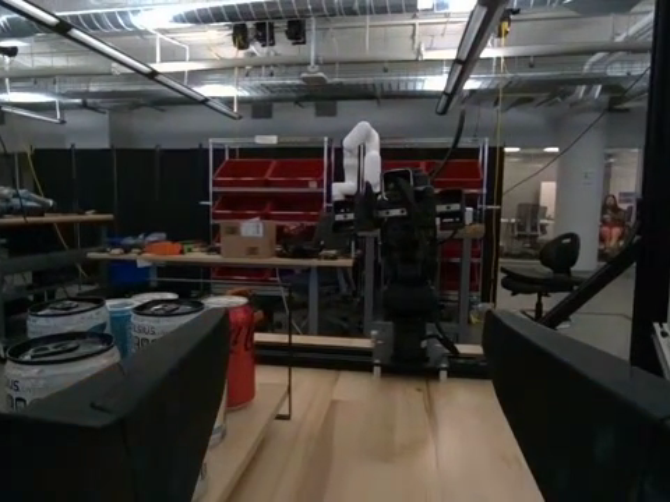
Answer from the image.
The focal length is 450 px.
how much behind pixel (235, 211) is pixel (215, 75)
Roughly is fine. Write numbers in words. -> One hundred nine centimetres.
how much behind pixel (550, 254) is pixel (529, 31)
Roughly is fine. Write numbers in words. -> Sixty-two centimetres.
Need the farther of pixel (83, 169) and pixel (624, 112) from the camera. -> Pixel (624, 112).
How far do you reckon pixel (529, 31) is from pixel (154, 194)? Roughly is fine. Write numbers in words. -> Three hundred sixty-nine centimetres.
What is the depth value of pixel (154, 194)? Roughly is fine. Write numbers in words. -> Four hundred four centimetres.
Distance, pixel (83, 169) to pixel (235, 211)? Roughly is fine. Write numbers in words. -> One hundred fifty-seven centimetres.
